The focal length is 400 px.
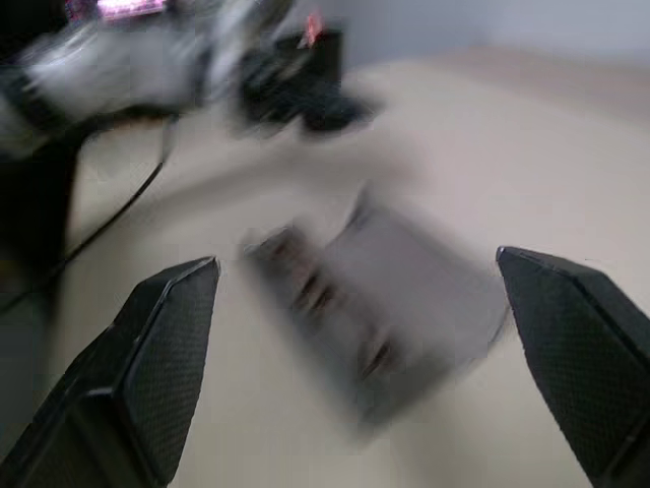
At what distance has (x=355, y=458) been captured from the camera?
0.598ft

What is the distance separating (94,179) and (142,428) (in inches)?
19.35

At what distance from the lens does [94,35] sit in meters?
0.290

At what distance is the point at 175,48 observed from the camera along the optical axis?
30.3cm

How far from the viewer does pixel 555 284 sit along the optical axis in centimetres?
7.7

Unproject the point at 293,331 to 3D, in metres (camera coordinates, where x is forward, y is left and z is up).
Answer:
(0.246, 0.018, -0.054)

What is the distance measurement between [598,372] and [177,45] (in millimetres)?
332

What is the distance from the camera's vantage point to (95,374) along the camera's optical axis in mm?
57

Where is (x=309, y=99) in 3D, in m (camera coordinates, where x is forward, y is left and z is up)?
(0.307, 0.010, 0.111)

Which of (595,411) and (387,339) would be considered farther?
(387,339)

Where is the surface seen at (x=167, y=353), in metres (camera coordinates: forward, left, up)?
(0.069, 0.027, -0.019)

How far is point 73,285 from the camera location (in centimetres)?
32.6

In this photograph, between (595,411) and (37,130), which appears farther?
(37,130)

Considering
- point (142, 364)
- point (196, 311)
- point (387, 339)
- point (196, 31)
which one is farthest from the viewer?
point (196, 31)

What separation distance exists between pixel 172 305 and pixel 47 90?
1.017 feet

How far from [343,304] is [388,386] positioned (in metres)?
0.064

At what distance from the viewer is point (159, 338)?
0.067 metres

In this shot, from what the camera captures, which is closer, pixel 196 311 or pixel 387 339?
pixel 196 311

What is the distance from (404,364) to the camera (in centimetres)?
21.7

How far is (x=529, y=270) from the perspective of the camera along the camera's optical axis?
0.285ft

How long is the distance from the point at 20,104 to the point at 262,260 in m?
0.213

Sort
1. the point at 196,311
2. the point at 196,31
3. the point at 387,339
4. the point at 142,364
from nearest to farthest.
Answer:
the point at 142,364 → the point at 196,311 → the point at 387,339 → the point at 196,31

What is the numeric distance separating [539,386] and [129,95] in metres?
0.335
